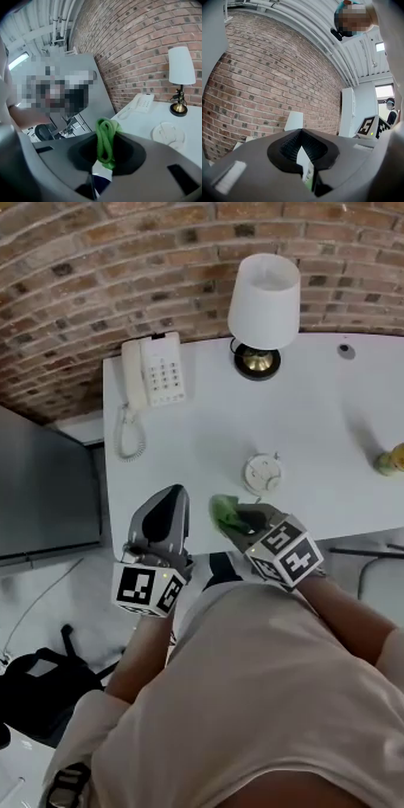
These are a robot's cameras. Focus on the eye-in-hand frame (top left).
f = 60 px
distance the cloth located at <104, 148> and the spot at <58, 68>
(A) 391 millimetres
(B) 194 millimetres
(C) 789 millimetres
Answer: (C)
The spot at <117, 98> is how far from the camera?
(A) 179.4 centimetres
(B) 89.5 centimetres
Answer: (B)
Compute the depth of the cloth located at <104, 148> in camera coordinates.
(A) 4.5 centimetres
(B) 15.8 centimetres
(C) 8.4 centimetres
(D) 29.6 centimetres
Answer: (C)
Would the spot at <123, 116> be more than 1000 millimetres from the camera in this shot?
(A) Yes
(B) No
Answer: (B)
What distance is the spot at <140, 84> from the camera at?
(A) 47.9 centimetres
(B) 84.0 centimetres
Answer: (A)
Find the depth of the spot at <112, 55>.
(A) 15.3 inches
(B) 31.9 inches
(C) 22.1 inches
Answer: (C)
